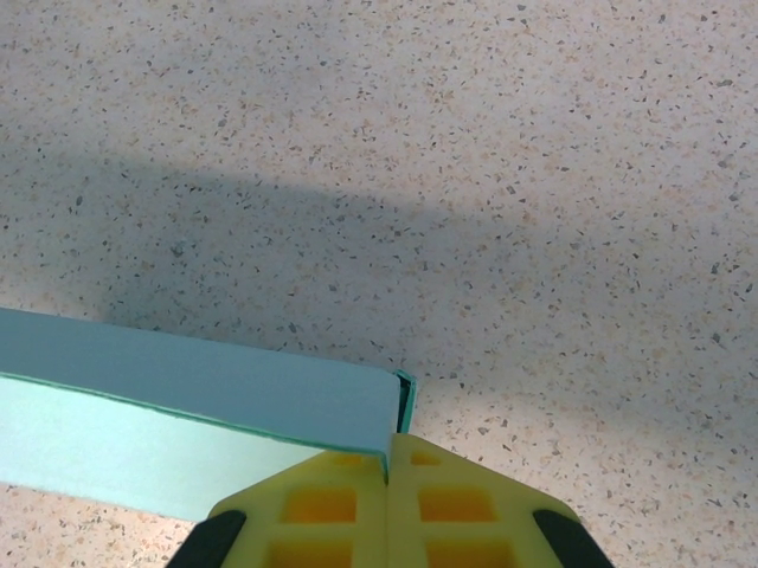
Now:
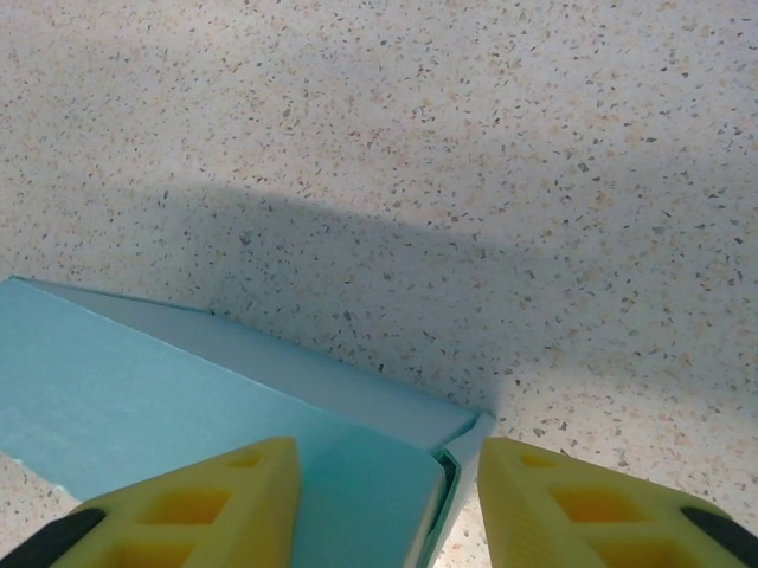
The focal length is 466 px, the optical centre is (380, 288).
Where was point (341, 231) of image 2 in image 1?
[284, 243]
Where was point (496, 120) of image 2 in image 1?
[433, 143]
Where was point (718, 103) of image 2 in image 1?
[614, 142]
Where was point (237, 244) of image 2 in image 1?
[168, 255]
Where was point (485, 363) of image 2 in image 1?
[431, 369]
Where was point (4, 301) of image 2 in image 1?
out of view
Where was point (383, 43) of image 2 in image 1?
[322, 63]
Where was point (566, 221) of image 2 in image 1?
[498, 237]
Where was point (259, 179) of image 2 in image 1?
[193, 188]
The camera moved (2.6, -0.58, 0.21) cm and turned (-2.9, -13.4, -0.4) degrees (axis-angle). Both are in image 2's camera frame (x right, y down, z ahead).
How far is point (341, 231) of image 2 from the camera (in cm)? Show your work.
Match in image 1: (284, 243)
Lens distortion: small
Corrected for the turn = (284, 243) rotated by (2.9, 13.4, 0.4) degrees = (394, 220)
Parallax in x = 394 - 341 = 53 px
Pixels from centre = 394 - 380 = 14 px
Depth = (focal length * move right - pixels from centre * move ahead) / parallax = (466 * 2.6 - 14 * 0.21) / 53 = (1211.6 - 2.94) / 53 = 1208.66 / 53 = 22.8 cm
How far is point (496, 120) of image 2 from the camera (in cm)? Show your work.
Match in image 1: (433, 143)
Lens distortion: small
Corrected for the turn = (433, 143) rotated by (2.9, 13.4, 0.4) degrees = (552, 108)
Parallax in x = 552 - 496 = 56 px
Pixels from centre = 552 - 380 = 172 px
Depth = (focal length * move right - pixels from centre * move ahead) / parallax = (466 * 2.6 - 172 * 0.21) / 56 = (1211.6 - 36.12) / 56 = 1175.48 / 56 = 21.0 cm
